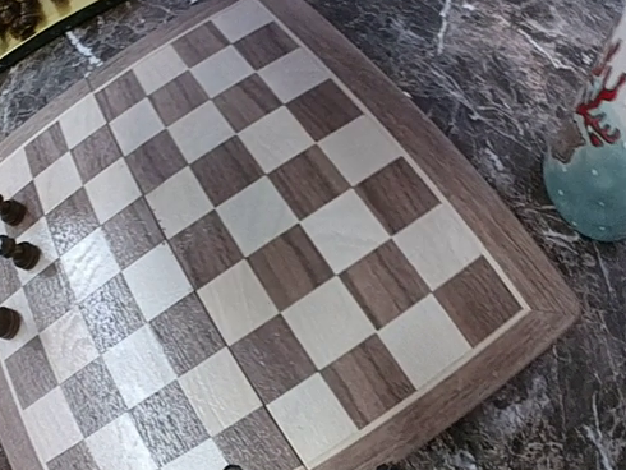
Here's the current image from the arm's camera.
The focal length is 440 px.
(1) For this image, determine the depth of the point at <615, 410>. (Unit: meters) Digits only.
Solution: 0.184
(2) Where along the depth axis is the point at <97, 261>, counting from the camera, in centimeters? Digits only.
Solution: 20.7
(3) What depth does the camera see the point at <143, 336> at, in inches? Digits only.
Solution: 7.5
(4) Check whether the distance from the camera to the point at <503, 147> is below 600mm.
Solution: Yes
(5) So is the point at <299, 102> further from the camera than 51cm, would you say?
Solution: No
